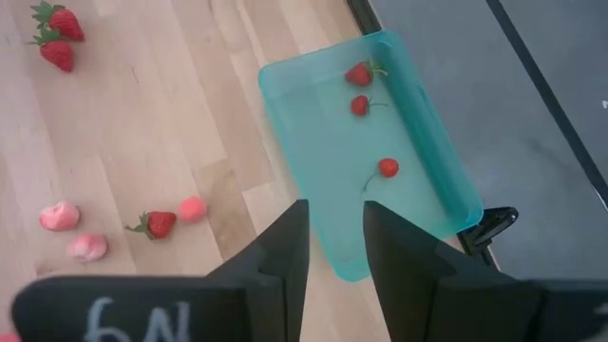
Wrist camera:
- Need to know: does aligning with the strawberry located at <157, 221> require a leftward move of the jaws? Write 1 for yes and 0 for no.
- 1
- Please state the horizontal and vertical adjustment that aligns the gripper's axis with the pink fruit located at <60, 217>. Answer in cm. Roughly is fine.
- It's 27 cm left and 10 cm down.
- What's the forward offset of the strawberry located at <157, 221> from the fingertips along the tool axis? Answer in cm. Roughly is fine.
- Around 20 cm to go.
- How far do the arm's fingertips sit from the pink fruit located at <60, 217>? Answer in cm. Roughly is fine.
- Something like 34 cm.
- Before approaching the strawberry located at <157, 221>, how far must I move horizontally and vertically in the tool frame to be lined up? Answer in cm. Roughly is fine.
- You'd move 17 cm left and 12 cm down.
